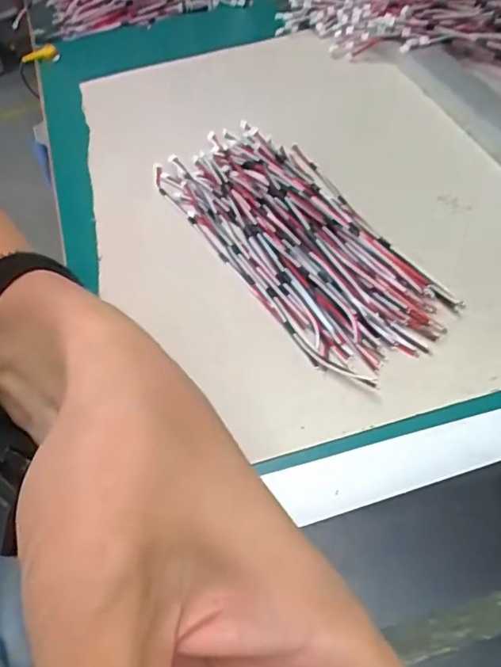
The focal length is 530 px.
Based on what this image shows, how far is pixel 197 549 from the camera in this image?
0.12m

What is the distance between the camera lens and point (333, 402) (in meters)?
0.27

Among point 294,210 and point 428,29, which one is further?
point 428,29

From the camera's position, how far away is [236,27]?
66.4cm

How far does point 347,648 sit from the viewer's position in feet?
0.37

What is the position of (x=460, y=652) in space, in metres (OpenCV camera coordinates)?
(0.068, 0.102, 0.171)

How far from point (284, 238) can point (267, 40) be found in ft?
1.24

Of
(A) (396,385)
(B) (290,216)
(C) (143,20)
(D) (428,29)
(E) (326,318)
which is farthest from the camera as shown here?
(C) (143,20)

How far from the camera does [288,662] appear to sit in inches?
4.35

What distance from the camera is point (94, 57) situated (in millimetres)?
611

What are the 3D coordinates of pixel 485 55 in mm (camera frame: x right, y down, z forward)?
(221, -262, 503)

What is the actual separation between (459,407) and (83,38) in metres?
0.62

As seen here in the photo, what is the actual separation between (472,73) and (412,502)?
44.0 centimetres

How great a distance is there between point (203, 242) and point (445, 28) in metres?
0.32

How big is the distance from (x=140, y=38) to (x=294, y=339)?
53.8cm

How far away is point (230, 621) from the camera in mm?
112

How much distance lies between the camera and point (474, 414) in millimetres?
260

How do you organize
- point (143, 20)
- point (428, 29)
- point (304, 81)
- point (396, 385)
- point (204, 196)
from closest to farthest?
point (396, 385) → point (204, 196) → point (428, 29) → point (304, 81) → point (143, 20)

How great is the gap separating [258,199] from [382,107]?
265 mm

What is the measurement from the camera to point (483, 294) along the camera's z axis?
314 mm

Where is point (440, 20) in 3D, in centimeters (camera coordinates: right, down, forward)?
(17.7, -29.2, 49.8)

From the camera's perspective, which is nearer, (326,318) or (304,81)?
(326,318)
